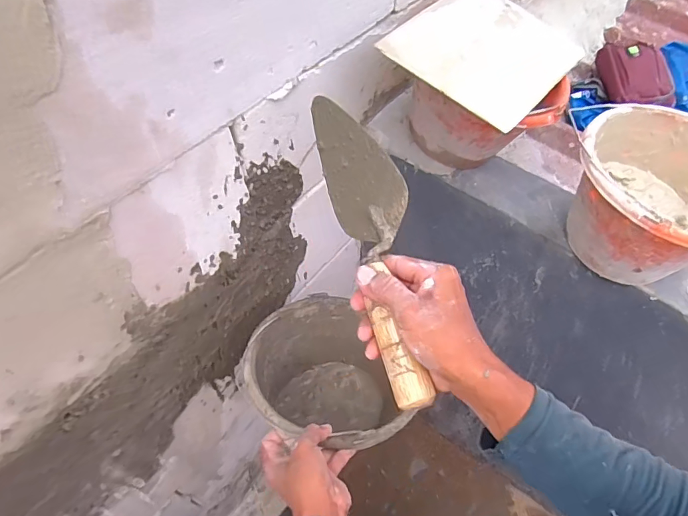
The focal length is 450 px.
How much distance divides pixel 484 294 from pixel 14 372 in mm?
710

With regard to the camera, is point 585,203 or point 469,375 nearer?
point 469,375

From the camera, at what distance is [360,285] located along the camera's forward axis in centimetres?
38.1

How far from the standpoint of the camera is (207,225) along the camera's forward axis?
0.542 meters

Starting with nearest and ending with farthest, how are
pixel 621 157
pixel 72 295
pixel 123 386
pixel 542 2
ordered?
1. pixel 72 295
2. pixel 123 386
3. pixel 621 157
4. pixel 542 2

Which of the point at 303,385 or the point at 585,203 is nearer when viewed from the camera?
the point at 585,203

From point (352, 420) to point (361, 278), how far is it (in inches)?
16.15

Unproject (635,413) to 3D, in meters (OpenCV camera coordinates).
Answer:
(0.543, 0.290, 0.794)

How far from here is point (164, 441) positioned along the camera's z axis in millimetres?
697

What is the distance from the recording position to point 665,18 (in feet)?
3.997

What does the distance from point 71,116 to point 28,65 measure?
0.047 metres

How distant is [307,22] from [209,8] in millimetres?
141

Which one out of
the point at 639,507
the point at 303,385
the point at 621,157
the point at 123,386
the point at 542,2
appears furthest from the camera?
the point at 542,2

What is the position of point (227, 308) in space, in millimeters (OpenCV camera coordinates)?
(-167, 74, 665)

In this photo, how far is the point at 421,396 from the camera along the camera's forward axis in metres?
0.358

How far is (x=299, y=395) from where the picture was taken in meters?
0.749

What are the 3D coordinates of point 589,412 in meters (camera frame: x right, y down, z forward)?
(0.492, 0.309, 0.860)

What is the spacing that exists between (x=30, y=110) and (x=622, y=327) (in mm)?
780

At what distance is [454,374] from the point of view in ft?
1.101

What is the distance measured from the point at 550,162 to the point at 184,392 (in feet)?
2.533

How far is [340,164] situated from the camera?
461mm

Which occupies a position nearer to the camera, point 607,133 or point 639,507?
point 639,507

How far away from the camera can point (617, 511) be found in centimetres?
31.7
